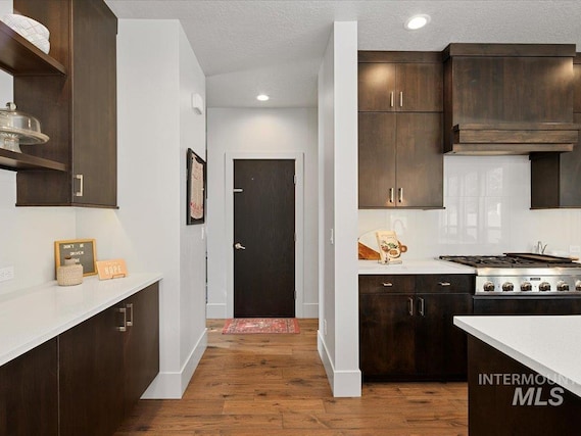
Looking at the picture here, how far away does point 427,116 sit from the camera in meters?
3.23

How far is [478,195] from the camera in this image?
358 cm

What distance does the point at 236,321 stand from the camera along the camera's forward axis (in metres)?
4.60

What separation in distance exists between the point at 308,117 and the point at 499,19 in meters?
2.42

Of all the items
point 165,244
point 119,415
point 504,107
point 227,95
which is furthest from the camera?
point 227,95

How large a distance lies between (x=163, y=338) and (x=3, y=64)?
6.19ft

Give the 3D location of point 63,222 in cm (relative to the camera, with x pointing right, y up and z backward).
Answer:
(-151, -3, -247)

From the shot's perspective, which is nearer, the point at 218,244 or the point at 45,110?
the point at 45,110

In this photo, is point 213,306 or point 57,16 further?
point 213,306

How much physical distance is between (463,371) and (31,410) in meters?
2.83

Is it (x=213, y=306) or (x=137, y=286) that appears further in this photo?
(x=213, y=306)

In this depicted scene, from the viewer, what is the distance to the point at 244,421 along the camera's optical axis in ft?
7.80

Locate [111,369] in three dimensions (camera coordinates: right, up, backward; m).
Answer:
(-0.90, -0.76, -1.88)

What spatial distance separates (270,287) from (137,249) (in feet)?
7.84

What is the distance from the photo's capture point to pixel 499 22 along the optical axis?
277 centimetres

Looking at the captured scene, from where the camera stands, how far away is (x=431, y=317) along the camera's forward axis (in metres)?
2.91

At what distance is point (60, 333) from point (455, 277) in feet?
8.58

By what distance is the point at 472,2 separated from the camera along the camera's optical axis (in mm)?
2491

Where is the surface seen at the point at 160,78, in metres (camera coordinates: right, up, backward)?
(-0.91, 0.98, -2.63)

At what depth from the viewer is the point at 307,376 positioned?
10.0ft

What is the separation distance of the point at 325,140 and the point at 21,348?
2.64 m

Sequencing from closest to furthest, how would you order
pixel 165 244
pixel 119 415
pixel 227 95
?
pixel 119 415
pixel 165 244
pixel 227 95

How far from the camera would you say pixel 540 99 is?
315cm
